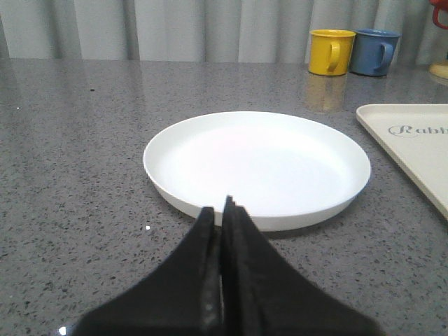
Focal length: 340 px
### Which way along the image's horizontal axis does the tray near (x=411, y=132) need to go to meet the yellow mug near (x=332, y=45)? Reply with left or right.
Left

### Horizontally in the image, is the tray near (x=411, y=132) on the left or the right of the round white plate near (x=288, y=168)?
Right

### What depth direction, closer to the camera or farther from it, takes the yellow mug to the tray near (x=411, y=132)?
Closer

### Relative to the yellow mug, is the round white plate near (x=288, y=168) closer to or farther from the camera?
Closer

